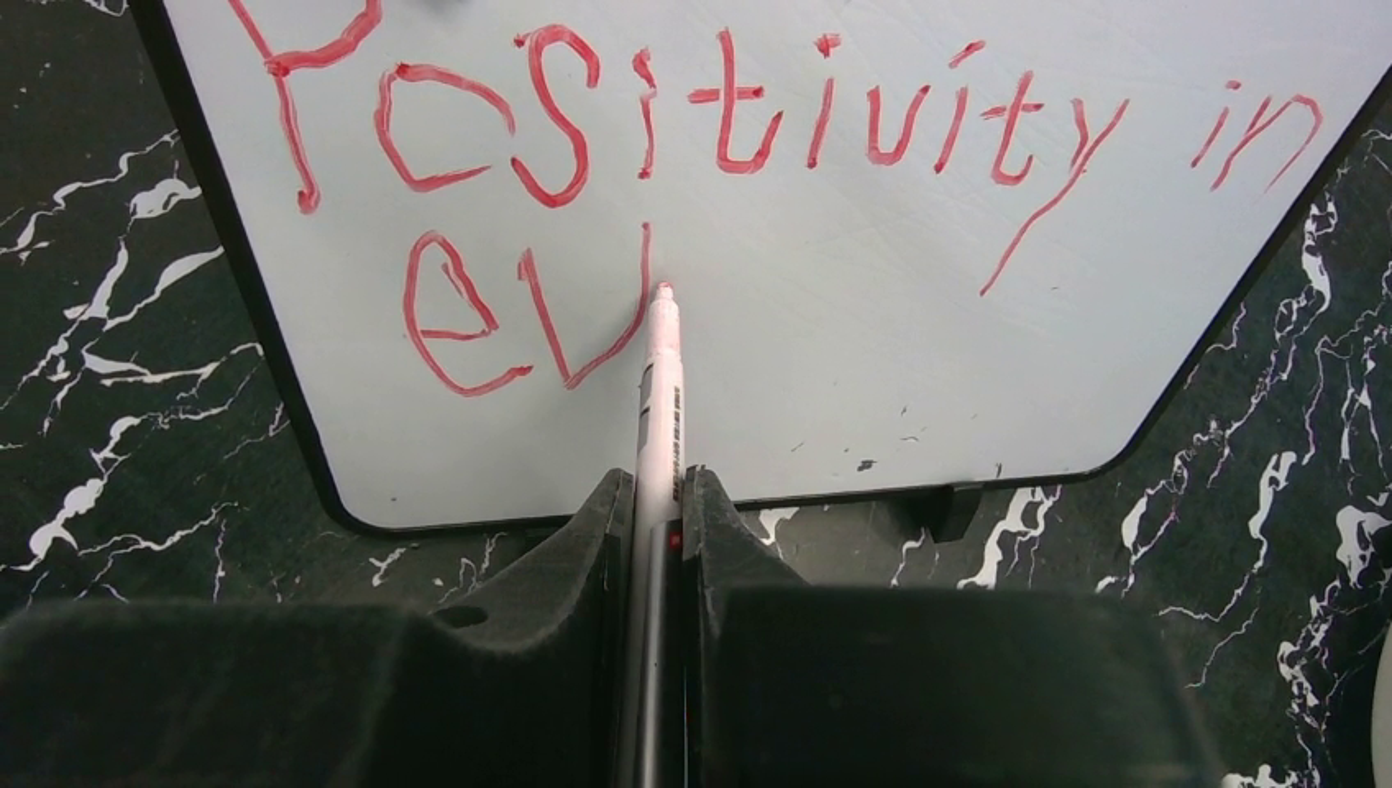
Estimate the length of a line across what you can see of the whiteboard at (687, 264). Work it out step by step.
Real span ≈ 28.4 cm
Edge pixels: (255, 264), (1250, 264)
Span in pixels = 1250 − 255 = 995 px
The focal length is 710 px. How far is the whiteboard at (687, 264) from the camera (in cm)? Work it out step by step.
Distance from the camera = focal length × real span / span in pixels = 710 × 28.4 / 995 = 20.3 cm
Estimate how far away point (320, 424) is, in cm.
20.3
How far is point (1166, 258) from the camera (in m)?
0.21
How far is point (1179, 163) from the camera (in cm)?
19.1
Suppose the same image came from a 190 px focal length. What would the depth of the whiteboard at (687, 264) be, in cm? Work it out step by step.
Distance from the camera = focal length × real span / span in pixels = 190 × 28.4 / 995 = 5.4 cm
